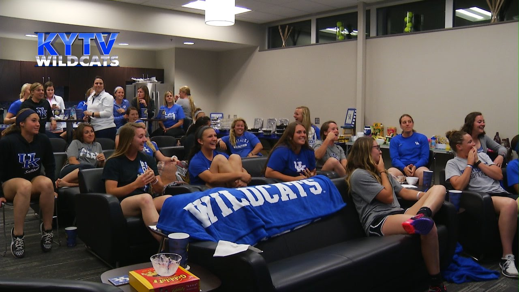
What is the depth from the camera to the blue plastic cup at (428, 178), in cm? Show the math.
Opposite edges: (428, 170), (427, 185)
Real size across the line of sight ≈ 14.9 cm
Apparent size = √((428 − 427)² + (185 − 170)²) = 15 px
Focal length ≈ 480 px
Distance from the camera = focal length × real size ÷ apparent size = 480 × 14.9 ÷ 15 = 476.8 cm
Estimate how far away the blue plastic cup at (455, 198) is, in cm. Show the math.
Opposite edges: (456, 190), (457, 210)
Real size across the line of sight ≈ 17.1 cm
Apparent size = √((457 − 456)² + (210 − 190)²) = 20 px
Distance from the camera = focal length × real size ÷ apparent size = 480 × 17.1 ÷ 20 = 410.4 cm
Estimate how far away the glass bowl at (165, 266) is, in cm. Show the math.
Opposite edges: (150, 259), (181, 259)
Real size across the line of sight ≈ 13.9 cm
Apparent size = 181 − 150 = 31 px
Distance from the camera = focal length × real size ÷ apparent size = 480 × 13.9 ÷ 31 = 215.2 cm
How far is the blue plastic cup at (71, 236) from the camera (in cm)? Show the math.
Opposite edges: (71, 226), (71, 247)
Real size across the line of sight ≈ 19.7 cm
Apparent size = 247 − 226 = 21 px
Distance from the camera = focal length × real size ÷ apparent size = 480 × 19.7 ÷ 21 = 450.3 cm
